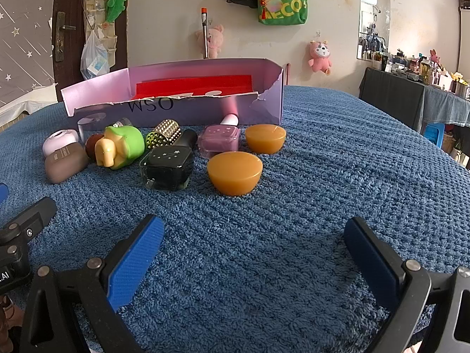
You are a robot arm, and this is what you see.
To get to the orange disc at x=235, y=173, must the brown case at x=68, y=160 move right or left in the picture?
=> right
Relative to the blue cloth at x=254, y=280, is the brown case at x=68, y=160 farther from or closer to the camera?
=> farther
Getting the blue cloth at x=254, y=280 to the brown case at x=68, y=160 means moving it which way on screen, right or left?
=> left
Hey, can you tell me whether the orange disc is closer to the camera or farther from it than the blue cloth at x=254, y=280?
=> farther
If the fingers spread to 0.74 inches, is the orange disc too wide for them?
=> Yes.
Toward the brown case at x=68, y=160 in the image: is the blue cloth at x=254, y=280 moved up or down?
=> up
